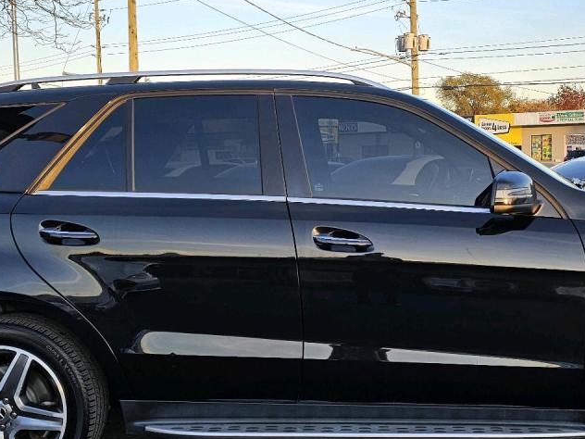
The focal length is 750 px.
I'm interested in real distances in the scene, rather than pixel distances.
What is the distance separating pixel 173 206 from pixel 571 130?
5168cm

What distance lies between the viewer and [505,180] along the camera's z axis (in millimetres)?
2945

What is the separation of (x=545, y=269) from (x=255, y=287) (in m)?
1.19

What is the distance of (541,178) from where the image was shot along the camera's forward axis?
3.16 meters

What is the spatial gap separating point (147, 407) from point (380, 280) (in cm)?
113

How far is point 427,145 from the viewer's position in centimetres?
325

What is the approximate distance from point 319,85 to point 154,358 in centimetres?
138

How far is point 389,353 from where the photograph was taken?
3075mm

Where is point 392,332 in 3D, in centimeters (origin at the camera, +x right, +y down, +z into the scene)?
(41, 46, 306)

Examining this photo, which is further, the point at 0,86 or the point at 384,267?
the point at 0,86

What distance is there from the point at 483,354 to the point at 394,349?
365 mm

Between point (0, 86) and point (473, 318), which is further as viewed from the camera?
point (0, 86)

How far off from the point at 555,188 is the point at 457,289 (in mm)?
623

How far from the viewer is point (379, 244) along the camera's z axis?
3052 mm

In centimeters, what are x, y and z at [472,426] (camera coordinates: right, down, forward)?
(74, 85, 307)

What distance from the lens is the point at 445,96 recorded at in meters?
77.7

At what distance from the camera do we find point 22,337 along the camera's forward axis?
3.18 meters

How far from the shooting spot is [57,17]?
46.4ft

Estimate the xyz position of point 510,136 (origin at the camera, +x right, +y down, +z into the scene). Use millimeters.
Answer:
(11796, -4482, 39654)

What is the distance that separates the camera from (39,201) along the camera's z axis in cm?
326
